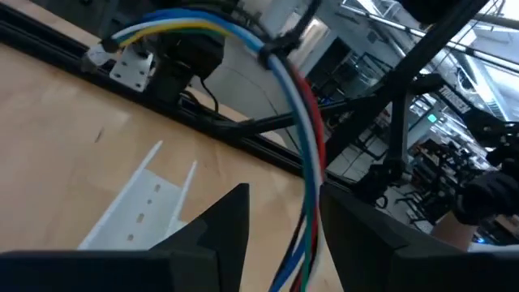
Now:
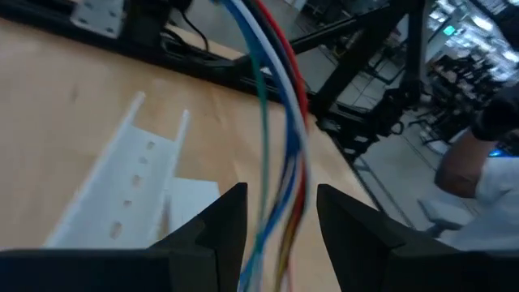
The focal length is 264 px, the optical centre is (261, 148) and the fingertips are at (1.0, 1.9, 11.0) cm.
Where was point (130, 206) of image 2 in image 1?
[132, 240]
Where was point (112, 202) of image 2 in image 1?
[118, 235]
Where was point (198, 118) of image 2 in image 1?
[201, 169]
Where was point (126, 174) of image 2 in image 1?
[134, 211]
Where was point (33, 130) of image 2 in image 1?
[60, 163]
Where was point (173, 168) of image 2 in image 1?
[178, 211]
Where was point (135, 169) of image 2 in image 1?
[144, 209]
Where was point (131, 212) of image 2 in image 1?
[133, 244]
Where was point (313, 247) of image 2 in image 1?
out of view
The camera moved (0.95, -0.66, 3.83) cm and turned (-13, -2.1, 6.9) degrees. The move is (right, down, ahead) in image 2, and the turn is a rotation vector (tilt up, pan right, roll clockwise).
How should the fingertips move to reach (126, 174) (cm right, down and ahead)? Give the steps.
Match in image 1: (134, 211)
Lens distortion: small
Without the rotation = (134, 211) rotated by (13, 2.1, -6.9) degrees = (154, 163)
Shift in x = 154 - 126 = 28 px
Pixels from centre = 154 - 261 = -107 px
Depth = (focal length × move right - pixels from centre × move ahead) / shift = (264 × 0.95 - (-107) × 3.83) / 28 = (250.8 - (-409.81)) / 28 = 660.61 / 28 = 23.6 cm
Right of the camera ≈ -12.2 cm
Down from the camera ≈ 2.4 cm
From the fingertips = (right, down, depth) - fingertips = (-12.2, 2.4, 23.6) - (1.0, 1.9, 11.0) = (-13.2, 0.5, 12.6) cm
Between the fingers? no
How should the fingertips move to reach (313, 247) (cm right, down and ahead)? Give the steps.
Match in image 1: out of view, so can't triangulate
Depth ≈ 29.0 cm
Right of the camera = (x - centre x) × depth / focal length = (313 - 261) × 29.0 / 264 = 5.7 cm
Down from the camera = (y - centre y) × depth / focal length = (247 - 148) × 29.0 / 264 = 10.9 cm
From the fingertips = (right, down, depth) - fingertips = (5.7, 10.9, 29.0) - (1.0, 1.9, 11.0) = (4.7, 9.0, 18.0) cm
Between the fingers? no
